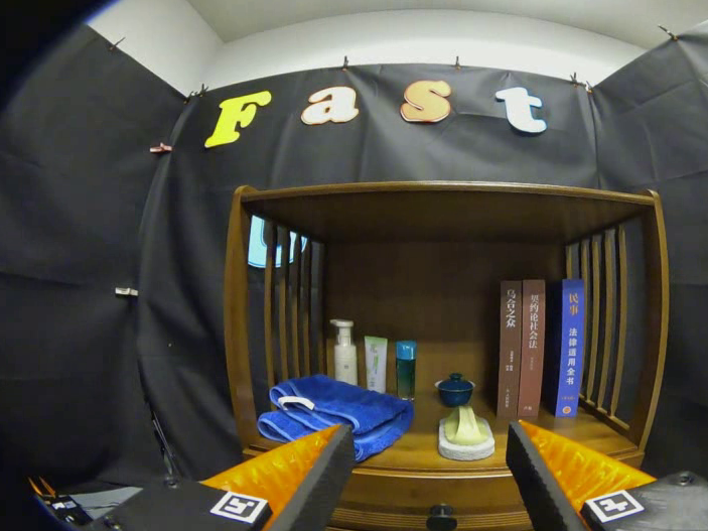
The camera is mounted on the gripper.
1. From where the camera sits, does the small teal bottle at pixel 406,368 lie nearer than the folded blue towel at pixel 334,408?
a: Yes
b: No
b
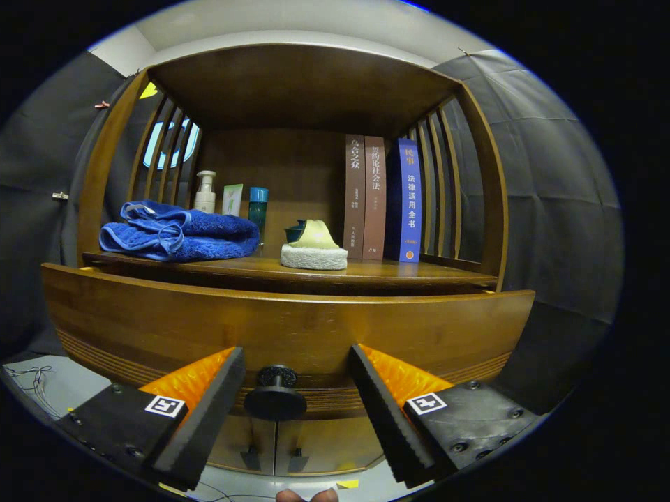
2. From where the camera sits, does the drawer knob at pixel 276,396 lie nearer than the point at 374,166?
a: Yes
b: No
a
